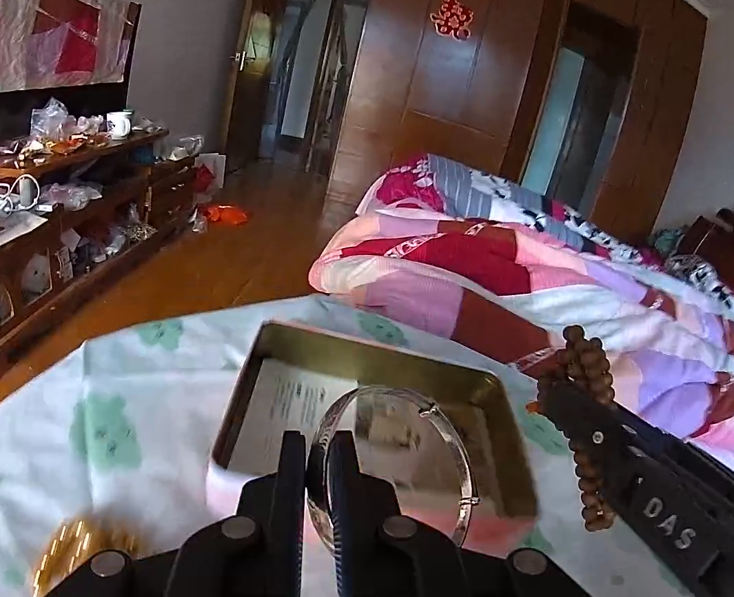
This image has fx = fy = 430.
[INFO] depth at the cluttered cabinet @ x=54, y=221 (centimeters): 97.6
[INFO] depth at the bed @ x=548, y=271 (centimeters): 81.6
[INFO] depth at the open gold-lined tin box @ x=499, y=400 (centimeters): 32.6
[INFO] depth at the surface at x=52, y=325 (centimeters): 106.3
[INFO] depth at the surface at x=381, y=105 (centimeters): 285.1
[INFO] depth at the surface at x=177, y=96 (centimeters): 212.6
